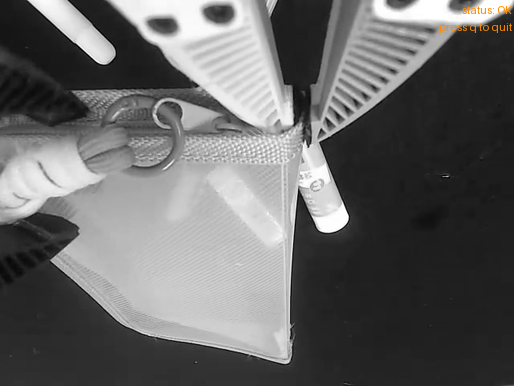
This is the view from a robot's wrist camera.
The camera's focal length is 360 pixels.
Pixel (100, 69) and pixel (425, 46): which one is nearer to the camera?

pixel (425, 46)

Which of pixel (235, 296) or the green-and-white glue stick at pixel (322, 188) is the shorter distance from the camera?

green-and-white glue stick at pixel (322, 188)

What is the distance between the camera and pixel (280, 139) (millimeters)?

129

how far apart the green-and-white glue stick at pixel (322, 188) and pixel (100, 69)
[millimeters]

127

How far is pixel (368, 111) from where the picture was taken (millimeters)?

190

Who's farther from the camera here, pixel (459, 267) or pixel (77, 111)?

pixel (459, 267)

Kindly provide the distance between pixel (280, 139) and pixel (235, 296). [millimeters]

159

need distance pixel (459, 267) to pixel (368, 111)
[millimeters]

132

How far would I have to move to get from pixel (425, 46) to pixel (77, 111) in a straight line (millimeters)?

129

